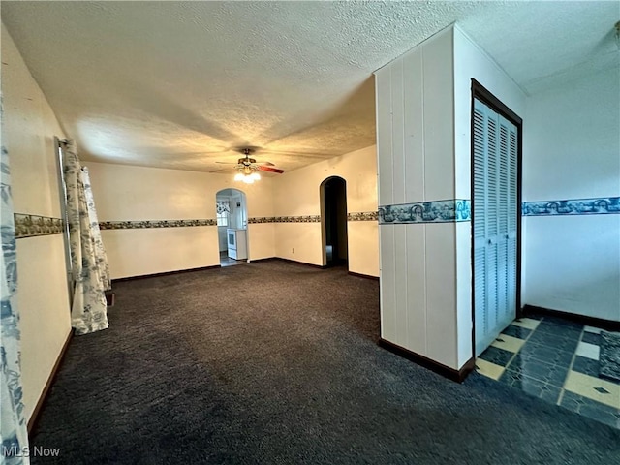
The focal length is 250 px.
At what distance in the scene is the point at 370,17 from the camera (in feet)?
4.94

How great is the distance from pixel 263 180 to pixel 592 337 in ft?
20.7

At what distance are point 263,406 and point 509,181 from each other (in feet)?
9.18

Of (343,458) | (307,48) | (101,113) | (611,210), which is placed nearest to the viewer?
(343,458)

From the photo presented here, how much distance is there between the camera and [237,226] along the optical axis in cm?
759

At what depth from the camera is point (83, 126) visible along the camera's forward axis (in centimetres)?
300

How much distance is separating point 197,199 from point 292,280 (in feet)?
10.0

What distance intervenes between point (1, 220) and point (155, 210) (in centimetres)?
497

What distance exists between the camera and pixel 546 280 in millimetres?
2646

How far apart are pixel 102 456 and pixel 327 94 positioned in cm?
299

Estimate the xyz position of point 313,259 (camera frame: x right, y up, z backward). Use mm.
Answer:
(79, -619, -5848)

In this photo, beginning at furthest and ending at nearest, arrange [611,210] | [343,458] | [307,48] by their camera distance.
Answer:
1. [611,210]
2. [307,48]
3. [343,458]

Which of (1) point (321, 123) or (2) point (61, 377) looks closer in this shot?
(2) point (61, 377)

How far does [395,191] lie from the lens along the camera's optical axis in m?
1.98

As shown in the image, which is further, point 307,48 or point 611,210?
point 611,210

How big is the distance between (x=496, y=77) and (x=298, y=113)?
6.07 ft

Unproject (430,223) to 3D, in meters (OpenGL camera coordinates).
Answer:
(0.85, 0.06, -1.77)

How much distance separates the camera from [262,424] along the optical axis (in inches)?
54.6

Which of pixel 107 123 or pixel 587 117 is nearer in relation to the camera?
pixel 587 117

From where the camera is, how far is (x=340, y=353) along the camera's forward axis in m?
2.08

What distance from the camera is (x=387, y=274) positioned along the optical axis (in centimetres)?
207

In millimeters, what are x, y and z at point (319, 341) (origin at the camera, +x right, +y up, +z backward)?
(84, -991, -2287)

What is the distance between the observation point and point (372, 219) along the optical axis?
4.49 m
